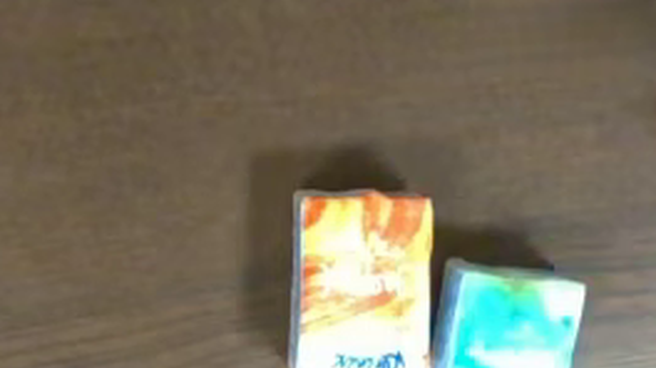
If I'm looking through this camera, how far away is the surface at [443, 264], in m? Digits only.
0.342

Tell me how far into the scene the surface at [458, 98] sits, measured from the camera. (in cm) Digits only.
34.2

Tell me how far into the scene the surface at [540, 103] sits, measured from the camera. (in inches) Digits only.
13.6

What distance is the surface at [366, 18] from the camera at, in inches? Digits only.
13.3

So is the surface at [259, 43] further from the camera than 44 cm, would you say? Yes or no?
No

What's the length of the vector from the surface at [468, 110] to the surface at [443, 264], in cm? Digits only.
6.6

